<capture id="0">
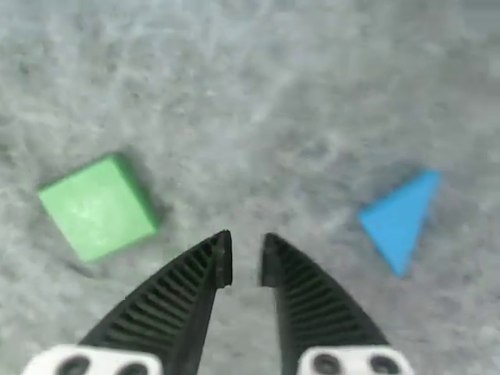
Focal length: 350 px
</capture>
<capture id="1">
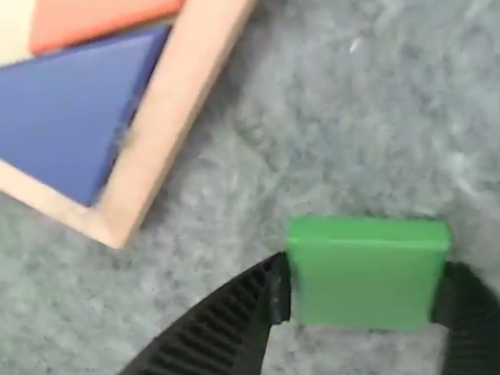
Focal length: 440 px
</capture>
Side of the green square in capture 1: right.
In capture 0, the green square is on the left.
